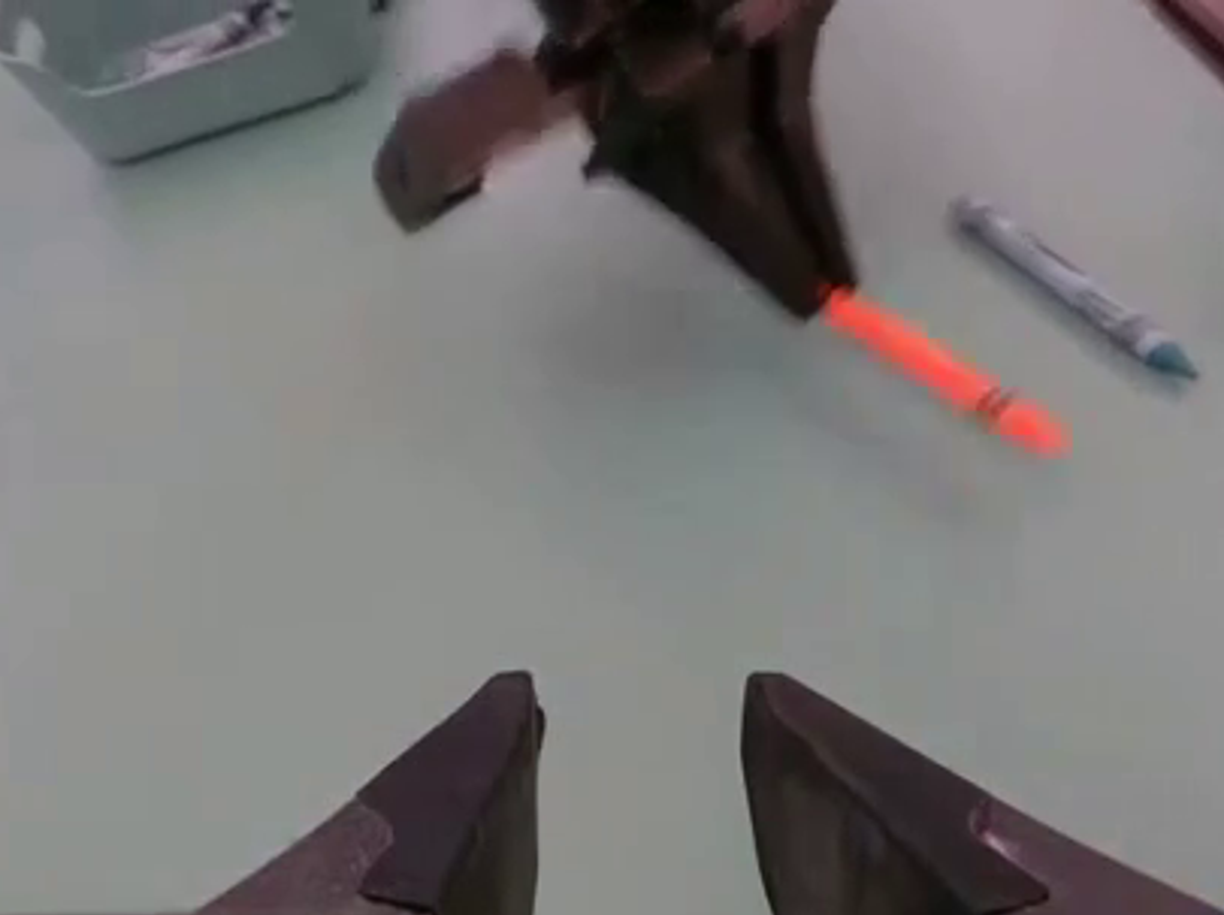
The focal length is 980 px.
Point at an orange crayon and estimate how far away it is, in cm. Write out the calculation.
Pixel: (893, 336)
Opposite edges: (829, 300), (1066, 451)
Size in the image = √((1066 - 829)² + (451 - 300)²) = 281 px
Actual size ≈ 8.1 cm
Depth = focal length · actual size / size in the image = 980 · 8.1 / 281 = 28.2 cm
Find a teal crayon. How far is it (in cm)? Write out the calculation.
Pixel: (980, 221)
Opposite edges: (953, 203), (1194, 375)
Size in the image = √((1194 - 953)² + (375 - 203)²) = 296 px
Actual size ≈ 9.1 cm
Depth = focal length · actual size / size in the image = 980 · 9.1 / 296 = 30.1 cm
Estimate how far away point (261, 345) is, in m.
0.35
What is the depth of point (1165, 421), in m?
0.27
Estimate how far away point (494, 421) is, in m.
0.32
